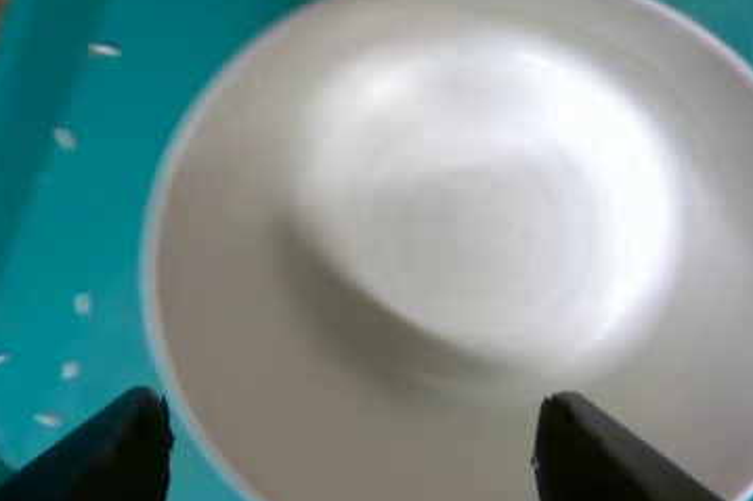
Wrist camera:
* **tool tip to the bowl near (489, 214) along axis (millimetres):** 71
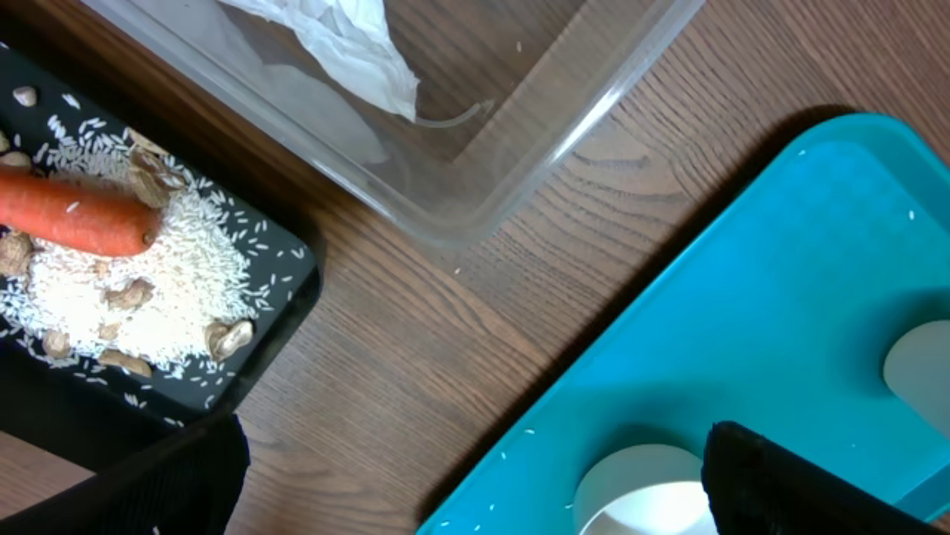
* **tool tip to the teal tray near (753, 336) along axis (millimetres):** 179
